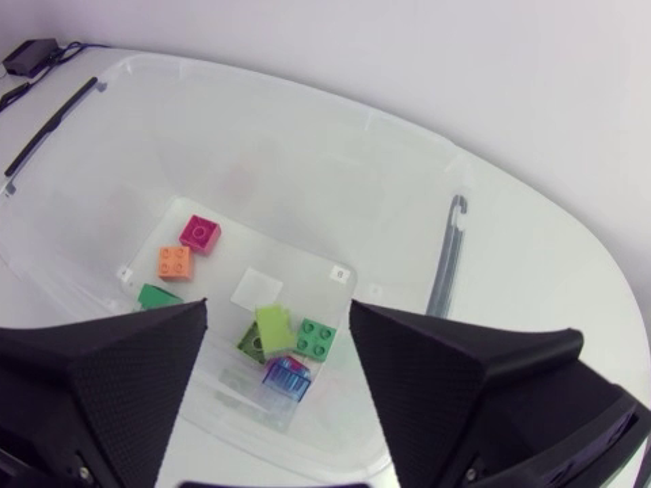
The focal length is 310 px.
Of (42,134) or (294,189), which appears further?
(294,189)

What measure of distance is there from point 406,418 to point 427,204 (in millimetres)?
147

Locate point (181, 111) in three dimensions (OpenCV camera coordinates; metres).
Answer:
(-0.116, -0.109, 0.215)

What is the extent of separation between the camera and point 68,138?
16.0cm

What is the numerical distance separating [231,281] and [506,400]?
285 millimetres

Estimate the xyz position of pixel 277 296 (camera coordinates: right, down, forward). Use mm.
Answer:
(-47, 52, 298)

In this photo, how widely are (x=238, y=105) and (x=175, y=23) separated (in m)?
0.411

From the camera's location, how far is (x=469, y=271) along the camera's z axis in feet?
1.112

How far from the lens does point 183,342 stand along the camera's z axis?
8.1 centimetres

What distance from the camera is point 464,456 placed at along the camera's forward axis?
50mm

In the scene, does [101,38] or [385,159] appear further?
[101,38]

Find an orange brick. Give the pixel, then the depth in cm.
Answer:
[175, 262], 27.7 cm

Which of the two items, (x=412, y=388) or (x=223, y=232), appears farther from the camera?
(x=223, y=232)

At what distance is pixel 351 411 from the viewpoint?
262 millimetres

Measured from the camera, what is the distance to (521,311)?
32.6 cm

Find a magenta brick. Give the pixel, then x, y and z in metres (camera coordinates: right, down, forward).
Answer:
(200,235), at (-0.130, -0.008, 0.302)

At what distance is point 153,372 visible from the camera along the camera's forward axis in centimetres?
6.2

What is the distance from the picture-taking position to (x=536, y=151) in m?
0.376

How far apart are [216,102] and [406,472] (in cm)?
24.0
